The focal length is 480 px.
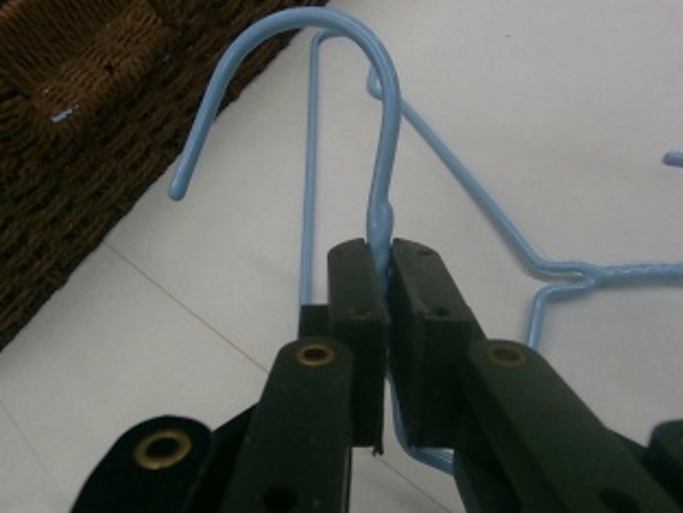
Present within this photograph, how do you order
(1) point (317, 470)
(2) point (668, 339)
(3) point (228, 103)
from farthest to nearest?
(3) point (228, 103)
(2) point (668, 339)
(1) point (317, 470)

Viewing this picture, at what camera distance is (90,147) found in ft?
0.809

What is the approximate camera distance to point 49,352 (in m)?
0.240

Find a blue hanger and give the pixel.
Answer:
(387, 138)

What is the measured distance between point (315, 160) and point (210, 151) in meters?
0.072

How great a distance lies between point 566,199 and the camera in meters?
0.198

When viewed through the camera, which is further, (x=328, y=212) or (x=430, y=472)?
(x=328, y=212)

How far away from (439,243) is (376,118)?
0.086 m

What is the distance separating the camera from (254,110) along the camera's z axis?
0.288 meters

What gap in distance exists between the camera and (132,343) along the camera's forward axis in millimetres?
228

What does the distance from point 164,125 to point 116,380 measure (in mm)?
144

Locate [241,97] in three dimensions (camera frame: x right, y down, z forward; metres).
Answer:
(-0.063, -0.101, 0.298)

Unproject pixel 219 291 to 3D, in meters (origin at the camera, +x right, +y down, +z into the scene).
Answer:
(-0.059, 0.017, 0.228)

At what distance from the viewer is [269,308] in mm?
214

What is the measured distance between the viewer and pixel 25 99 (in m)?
0.208

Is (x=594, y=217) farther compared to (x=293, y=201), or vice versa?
(x=293, y=201)

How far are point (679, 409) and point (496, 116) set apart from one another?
0.145 m

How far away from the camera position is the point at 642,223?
183 mm
